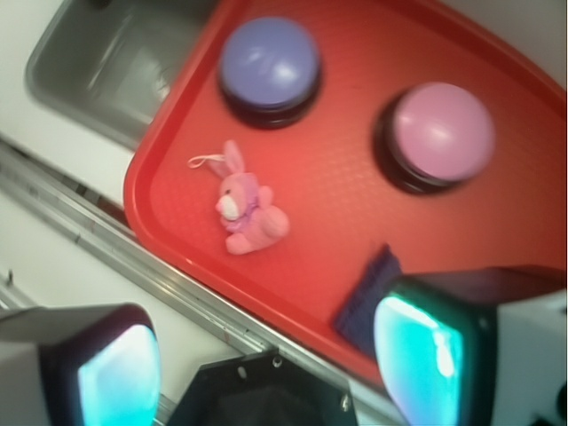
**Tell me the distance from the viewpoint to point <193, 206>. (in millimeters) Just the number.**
243

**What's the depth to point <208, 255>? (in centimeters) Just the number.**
24.1

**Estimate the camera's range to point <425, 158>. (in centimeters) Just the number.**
20.3

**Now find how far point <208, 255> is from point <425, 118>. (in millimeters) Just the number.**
194

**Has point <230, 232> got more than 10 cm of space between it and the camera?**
Yep.

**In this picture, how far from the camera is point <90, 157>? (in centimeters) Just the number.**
25.0

